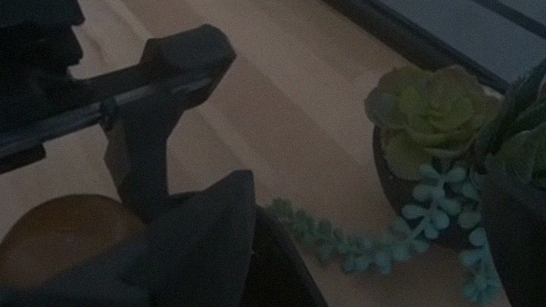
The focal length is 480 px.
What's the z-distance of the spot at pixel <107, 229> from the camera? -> 6.9 inches
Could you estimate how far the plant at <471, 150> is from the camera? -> 8.7 inches
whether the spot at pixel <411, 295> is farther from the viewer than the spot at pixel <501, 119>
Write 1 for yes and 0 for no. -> 1
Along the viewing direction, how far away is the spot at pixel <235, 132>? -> 13.5 inches
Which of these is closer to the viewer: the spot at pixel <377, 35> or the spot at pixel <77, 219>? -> the spot at pixel <77, 219>
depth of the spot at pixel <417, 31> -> 14.4 inches
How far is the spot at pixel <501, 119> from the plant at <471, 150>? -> 0.9 inches
